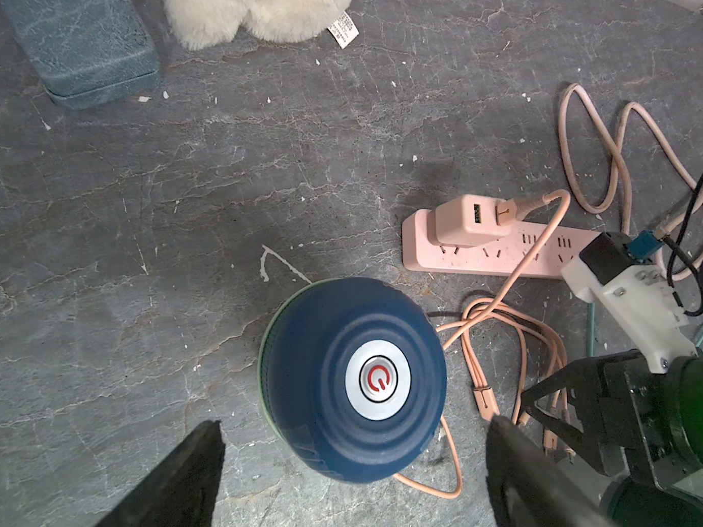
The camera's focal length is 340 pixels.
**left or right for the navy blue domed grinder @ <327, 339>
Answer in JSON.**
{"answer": "left"}

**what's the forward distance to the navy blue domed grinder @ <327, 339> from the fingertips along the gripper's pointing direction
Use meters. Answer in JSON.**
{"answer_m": 0.045}

